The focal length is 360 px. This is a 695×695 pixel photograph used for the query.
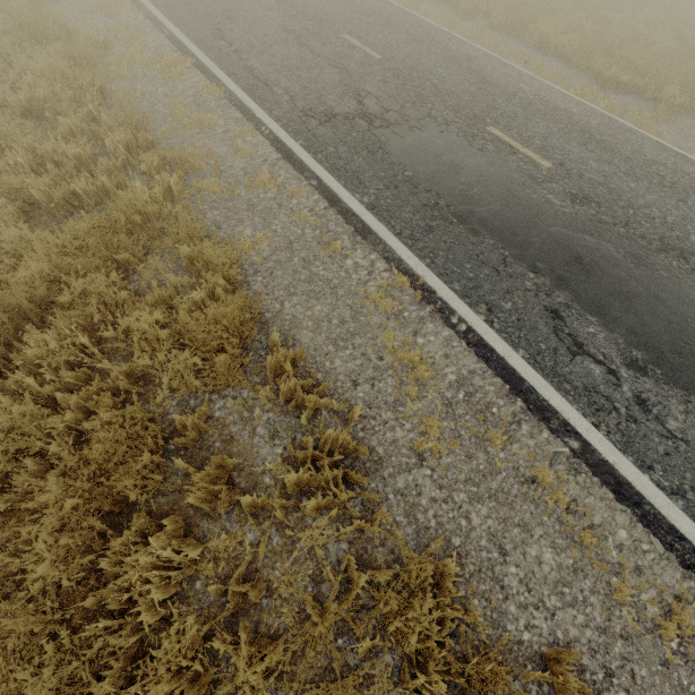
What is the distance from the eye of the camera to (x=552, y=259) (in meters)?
4.98

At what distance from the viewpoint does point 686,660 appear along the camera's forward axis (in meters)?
2.78

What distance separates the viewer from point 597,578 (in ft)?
9.98

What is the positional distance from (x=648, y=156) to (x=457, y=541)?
832 cm

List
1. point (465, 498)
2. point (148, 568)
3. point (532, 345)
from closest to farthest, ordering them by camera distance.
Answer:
point (148, 568) → point (465, 498) → point (532, 345)

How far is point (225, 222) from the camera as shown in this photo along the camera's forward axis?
5113 mm

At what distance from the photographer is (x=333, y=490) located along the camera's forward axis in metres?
2.99

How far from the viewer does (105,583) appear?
2.83 metres

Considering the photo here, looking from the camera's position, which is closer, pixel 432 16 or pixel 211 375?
pixel 211 375

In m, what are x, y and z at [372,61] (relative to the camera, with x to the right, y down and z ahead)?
(0.58, -6.50, 8.29)

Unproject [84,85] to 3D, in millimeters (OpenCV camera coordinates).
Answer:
(-4572, -4548, 6311)

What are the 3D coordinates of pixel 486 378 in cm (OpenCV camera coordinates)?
(154, 35, 402)

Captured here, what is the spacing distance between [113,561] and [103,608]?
1.31 ft

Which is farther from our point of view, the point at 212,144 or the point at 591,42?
the point at 591,42

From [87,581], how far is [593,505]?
4.38 metres

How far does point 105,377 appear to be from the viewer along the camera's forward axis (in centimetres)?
373

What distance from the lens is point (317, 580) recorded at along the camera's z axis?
9.32ft

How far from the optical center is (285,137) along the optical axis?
6.27m

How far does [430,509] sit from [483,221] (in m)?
4.12

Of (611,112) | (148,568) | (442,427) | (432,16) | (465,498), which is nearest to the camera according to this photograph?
(148,568)

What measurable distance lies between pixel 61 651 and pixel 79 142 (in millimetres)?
6531

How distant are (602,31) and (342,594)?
53.5 feet

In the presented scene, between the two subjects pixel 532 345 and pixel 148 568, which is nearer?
pixel 148 568
